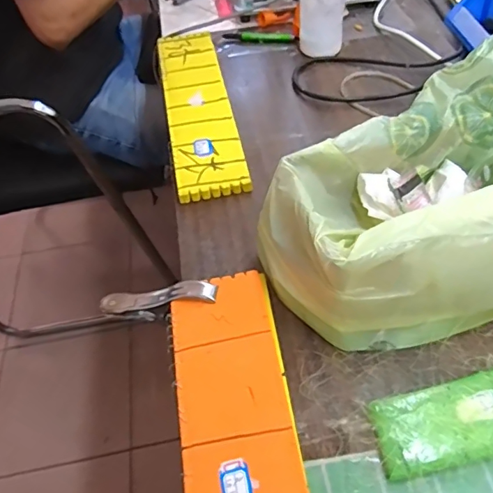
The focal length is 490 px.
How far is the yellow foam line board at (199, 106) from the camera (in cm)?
64.2
